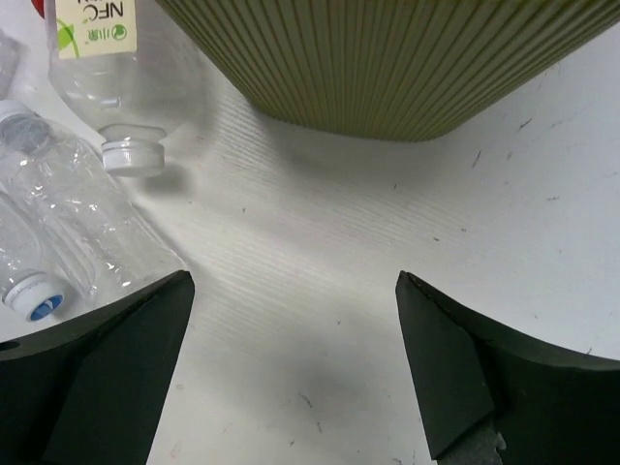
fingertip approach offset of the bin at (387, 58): 3.0 inches.
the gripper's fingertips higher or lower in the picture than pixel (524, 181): Lower.
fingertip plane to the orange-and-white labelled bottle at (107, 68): 5.6 inches.
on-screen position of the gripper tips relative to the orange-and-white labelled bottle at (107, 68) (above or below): Below.
